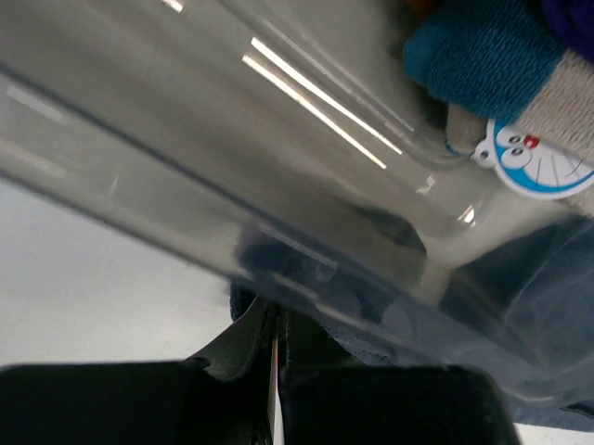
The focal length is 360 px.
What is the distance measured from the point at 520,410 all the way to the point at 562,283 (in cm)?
15.0

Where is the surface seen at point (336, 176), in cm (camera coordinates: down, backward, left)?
(-2.4, -17.7, -1.6)

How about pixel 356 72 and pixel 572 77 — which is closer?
pixel 572 77

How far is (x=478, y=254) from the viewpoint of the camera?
22.6 centimetres

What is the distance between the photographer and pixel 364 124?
0.169 metres

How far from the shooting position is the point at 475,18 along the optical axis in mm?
118

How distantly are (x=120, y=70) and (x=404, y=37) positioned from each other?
0.386ft

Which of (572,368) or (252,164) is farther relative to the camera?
(572,368)

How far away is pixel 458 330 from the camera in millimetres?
246

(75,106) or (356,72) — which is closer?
(75,106)

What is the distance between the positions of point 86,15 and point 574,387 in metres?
0.406

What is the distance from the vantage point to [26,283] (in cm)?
16.0

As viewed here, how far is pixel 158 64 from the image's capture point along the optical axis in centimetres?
13.8

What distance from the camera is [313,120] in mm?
162

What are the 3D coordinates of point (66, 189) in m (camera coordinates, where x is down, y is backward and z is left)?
(-0.015, -0.149, 0.098)

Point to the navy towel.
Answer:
(348,342)

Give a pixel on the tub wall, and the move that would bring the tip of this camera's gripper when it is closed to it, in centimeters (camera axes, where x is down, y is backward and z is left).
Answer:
(232, 139), offset (-6.2, -0.8, 2.2)

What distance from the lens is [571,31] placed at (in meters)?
0.098
